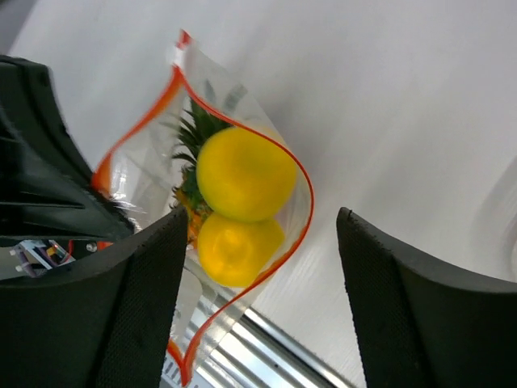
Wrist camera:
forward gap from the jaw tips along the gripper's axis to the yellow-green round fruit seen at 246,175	84 millimetres
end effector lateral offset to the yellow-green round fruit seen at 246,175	left by 11 millimetres
